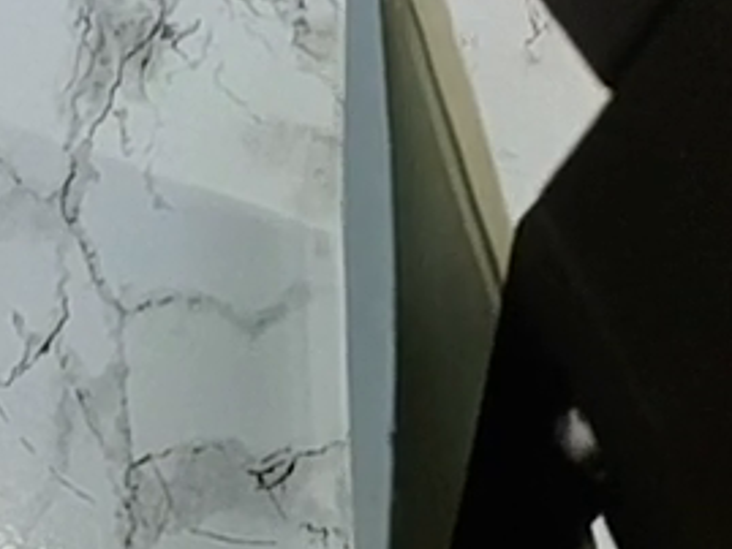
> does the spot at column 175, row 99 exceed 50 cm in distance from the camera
no
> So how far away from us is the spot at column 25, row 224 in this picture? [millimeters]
around 238 mm
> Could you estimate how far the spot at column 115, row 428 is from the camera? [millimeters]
around 229 mm
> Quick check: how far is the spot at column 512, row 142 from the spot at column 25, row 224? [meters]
around 0.164 m
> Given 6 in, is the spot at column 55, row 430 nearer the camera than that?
no
